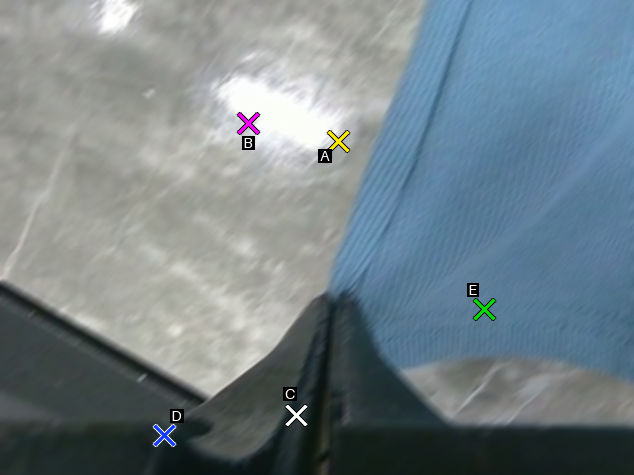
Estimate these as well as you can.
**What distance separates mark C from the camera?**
Close to 8.3 cm.

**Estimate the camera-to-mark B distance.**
Close to 17.6 cm.

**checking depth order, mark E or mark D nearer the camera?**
Mark D is in front.

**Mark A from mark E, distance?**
Roughly 6.1 cm in a straight line.

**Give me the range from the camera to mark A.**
17.3 cm.

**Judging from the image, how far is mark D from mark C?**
Estimated: 5.0 cm.

